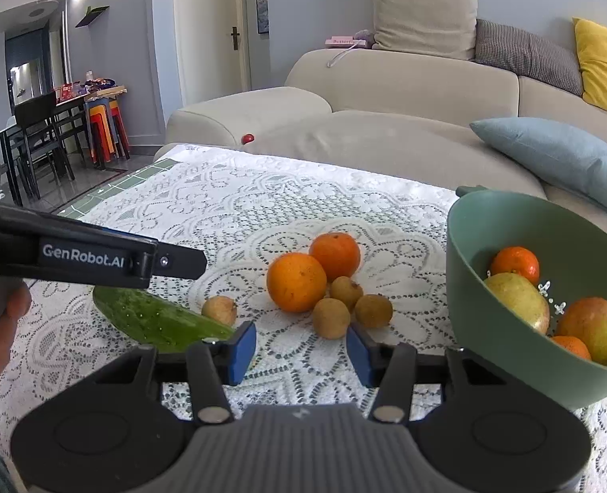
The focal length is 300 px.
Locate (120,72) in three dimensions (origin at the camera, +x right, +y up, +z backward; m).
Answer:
(-1.598, 1.548, -1.920)

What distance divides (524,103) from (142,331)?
125.1 cm

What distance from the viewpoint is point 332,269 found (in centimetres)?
23.3

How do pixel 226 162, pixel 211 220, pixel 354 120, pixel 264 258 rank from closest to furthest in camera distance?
pixel 264 258
pixel 211 220
pixel 226 162
pixel 354 120

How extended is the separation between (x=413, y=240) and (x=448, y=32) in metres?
1.11

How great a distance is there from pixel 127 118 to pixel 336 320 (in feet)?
9.18

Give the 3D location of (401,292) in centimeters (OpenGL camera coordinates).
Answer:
(8.1, -3.8, -23.8)

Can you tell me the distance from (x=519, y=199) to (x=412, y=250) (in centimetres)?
12.1

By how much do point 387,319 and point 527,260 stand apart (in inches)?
5.31

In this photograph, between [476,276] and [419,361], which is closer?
[419,361]

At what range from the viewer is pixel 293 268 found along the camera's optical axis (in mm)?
211

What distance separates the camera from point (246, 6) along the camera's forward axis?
2159mm

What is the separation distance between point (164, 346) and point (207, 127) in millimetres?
719

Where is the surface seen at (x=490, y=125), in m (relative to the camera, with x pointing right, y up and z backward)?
(0.427, 0.283, -0.548)

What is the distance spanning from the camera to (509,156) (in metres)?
0.55

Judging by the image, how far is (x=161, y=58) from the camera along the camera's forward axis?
1.73m

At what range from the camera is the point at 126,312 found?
179mm

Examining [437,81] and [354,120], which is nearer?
[354,120]

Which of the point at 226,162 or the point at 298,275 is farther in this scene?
the point at 226,162

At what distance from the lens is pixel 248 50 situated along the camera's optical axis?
243.4 centimetres

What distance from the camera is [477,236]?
0.22 m

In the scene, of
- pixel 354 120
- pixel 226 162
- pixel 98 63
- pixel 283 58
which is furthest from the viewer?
pixel 98 63

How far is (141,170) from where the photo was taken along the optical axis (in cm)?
56.3
